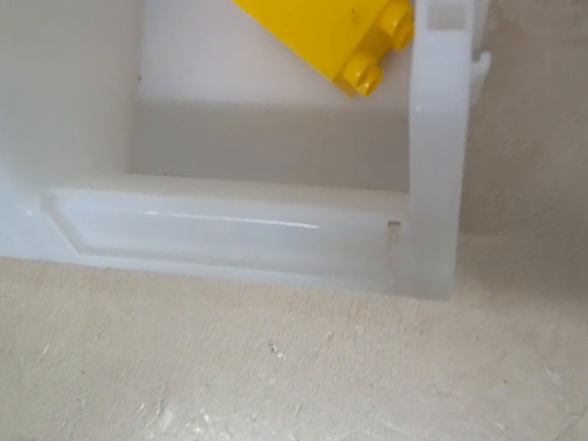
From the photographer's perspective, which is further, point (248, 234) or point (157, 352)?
point (157, 352)

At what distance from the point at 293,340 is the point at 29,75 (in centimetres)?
10.6

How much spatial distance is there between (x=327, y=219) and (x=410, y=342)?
61 millimetres

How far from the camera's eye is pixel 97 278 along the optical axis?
0.209 metres

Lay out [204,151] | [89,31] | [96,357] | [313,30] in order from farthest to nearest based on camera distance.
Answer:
[96,357] → [204,151] → [89,31] → [313,30]

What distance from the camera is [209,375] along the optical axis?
197 millimetres

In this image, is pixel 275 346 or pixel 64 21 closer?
pixel 64 21

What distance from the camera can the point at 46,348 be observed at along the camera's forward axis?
8.51 inches

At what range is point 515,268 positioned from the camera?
0.542 ft

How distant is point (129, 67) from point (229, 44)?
0.034 meters

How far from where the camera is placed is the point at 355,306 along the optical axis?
18.1 cm

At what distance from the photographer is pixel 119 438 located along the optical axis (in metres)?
0.209

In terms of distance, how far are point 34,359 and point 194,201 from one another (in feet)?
0.367

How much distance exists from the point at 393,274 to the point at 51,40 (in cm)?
10.8

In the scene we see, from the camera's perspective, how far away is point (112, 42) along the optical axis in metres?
0.180

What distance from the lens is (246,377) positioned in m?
0.193

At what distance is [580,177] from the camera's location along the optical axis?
0.518ft

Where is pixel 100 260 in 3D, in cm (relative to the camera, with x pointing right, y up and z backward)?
(-5.5, -1.0, -16.8)

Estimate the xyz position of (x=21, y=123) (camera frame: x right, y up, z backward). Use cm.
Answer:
(-6.9, 2.4, -14.9)

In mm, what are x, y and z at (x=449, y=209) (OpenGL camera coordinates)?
(33, 2, -115)

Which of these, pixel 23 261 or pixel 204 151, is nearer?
pixel 204 151

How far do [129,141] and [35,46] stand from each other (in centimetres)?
4.9

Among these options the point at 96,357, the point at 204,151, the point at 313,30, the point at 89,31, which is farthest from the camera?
the point at 96,357
